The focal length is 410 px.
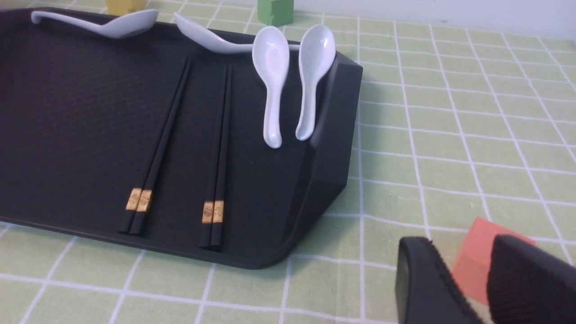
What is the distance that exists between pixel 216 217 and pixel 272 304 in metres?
0.076

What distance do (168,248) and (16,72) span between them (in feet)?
1.012

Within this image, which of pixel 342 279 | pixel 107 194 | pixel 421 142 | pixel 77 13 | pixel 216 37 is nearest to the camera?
pixel 342 279

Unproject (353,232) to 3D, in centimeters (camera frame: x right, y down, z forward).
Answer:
(4.2, 4.7, 30.2)

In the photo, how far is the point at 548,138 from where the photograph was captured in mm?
405

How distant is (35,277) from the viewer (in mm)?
262

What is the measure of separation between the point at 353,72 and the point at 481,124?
0.461 ft

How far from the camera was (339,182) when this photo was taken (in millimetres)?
301

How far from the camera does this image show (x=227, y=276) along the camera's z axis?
0.268m

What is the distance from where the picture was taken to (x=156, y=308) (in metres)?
0.249

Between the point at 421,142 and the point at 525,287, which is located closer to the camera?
the point at 525,287

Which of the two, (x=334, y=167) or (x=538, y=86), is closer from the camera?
(x=334, y=167)

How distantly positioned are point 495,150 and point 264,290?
262mm

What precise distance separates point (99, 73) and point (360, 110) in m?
0.279

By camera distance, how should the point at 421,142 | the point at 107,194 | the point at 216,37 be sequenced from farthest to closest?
the point at 216,37
the point at 421,142
the point at 107,194

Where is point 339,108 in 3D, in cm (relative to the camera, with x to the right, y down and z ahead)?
(3.9, -5.5, 36.8)

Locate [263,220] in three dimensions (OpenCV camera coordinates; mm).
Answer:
(-24, 38, 300)

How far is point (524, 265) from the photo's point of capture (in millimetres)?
98

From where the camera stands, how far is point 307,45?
44.3 centimetres

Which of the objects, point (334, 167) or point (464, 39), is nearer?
point (334, 167)

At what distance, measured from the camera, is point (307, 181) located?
0.311 m

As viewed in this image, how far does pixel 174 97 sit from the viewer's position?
1.331 feet

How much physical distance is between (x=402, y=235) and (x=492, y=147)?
154 mm
